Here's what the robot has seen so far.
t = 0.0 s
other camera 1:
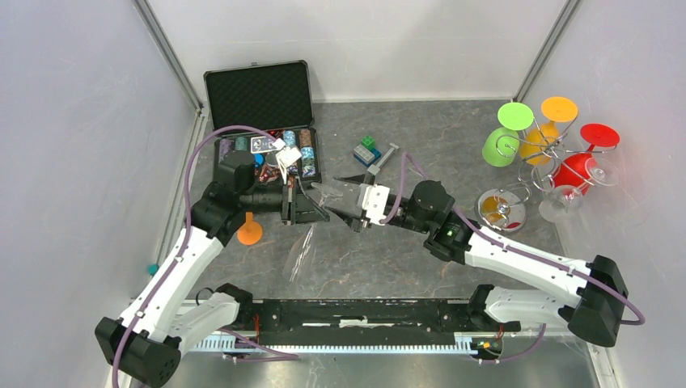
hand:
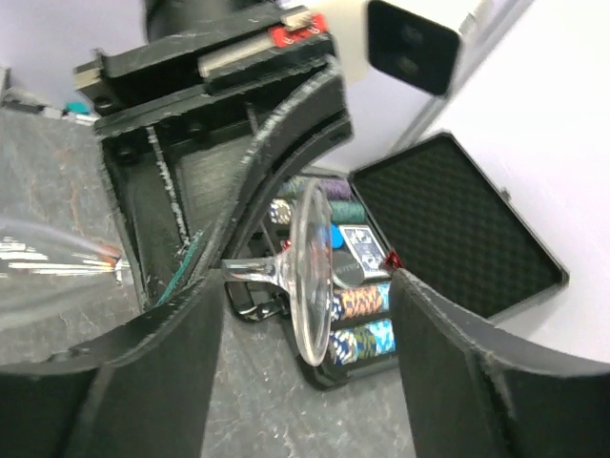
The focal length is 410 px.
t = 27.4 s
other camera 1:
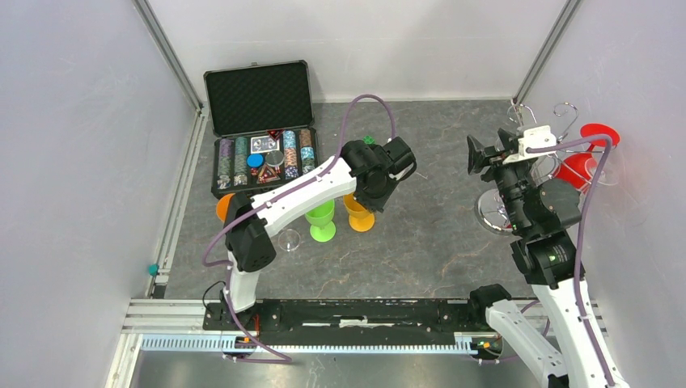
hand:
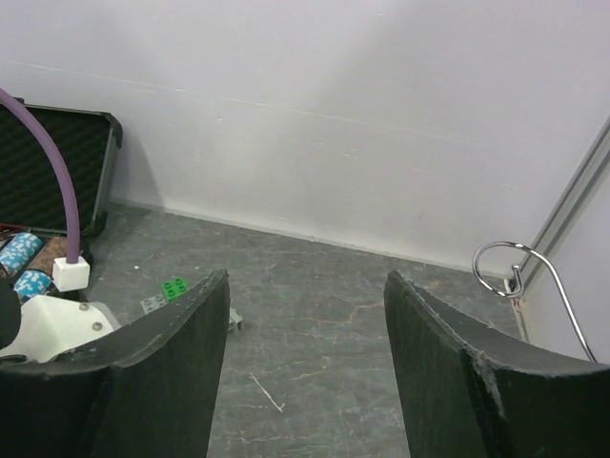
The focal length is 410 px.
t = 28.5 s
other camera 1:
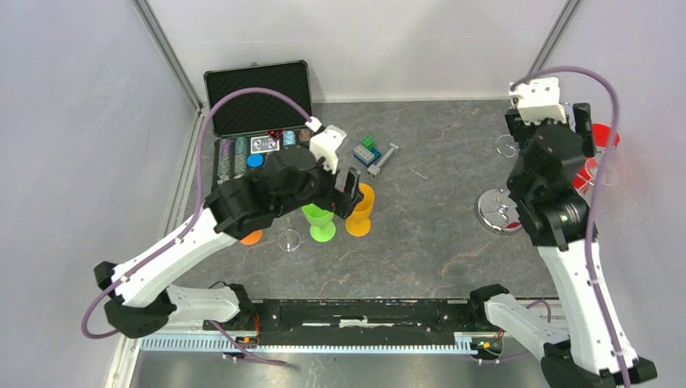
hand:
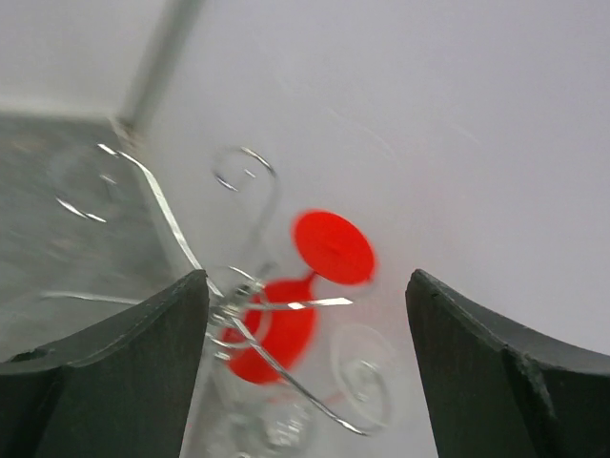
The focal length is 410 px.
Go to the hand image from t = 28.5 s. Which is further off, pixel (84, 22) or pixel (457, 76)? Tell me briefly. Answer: I think pixel (84, 22).
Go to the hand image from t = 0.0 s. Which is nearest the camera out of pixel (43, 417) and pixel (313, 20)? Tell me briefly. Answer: Pixel (43, 417) is the nearer one.
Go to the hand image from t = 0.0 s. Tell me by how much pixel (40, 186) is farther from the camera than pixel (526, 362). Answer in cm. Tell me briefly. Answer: My estimate is 42.6 centimeters.
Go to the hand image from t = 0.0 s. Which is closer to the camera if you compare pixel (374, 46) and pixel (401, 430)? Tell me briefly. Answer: Pixel (374, 46) is nearer.
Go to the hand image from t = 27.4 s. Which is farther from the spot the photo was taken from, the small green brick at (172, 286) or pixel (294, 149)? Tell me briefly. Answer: It's pixel (294, 149).
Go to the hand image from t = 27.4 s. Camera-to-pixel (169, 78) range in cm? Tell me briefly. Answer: Roughly 67.0 centimeters.
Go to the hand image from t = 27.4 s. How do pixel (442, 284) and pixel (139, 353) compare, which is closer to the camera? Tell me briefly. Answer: The closer one is pixel (139, 353).
